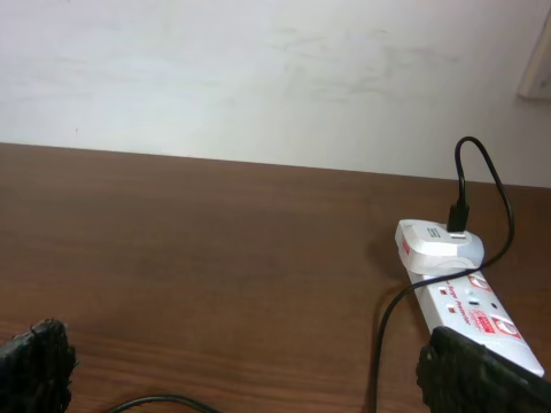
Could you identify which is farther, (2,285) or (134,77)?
(134,77)

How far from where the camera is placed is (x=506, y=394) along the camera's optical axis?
0.225 feet

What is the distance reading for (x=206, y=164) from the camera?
60.8 centimetres

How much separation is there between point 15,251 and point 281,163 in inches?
15.69

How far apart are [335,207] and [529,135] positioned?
0.329m

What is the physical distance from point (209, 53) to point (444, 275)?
43.2 cm

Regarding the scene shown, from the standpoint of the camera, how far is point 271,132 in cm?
60.1

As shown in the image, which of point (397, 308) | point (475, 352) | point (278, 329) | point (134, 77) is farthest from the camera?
point (134, 77)

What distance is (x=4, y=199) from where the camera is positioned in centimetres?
46.4

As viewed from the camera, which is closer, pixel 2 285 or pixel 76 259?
pixel 2 285

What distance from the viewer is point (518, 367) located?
0.240 feet

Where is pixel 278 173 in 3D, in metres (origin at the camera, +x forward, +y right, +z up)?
(0.597, 0.004, 0.052)

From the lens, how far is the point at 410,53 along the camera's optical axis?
1.760 feet

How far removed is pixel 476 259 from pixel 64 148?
632mm

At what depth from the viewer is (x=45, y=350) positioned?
0.080 m

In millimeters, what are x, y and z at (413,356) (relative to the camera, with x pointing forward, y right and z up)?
(307, 111, -121)

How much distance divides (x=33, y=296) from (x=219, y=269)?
0.567 feet

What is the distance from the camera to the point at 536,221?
526 millimetres

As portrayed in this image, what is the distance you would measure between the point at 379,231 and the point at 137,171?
0.367 metres

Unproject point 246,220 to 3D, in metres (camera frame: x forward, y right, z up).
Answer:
(0.467, -0.037, -0.018)

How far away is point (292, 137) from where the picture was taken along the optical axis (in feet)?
1.981

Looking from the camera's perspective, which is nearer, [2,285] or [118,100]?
[2,285]

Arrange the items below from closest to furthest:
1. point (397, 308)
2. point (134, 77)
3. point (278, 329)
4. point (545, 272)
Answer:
point (278, 329), point (397, 308), point (545, 272), point (134, 77)
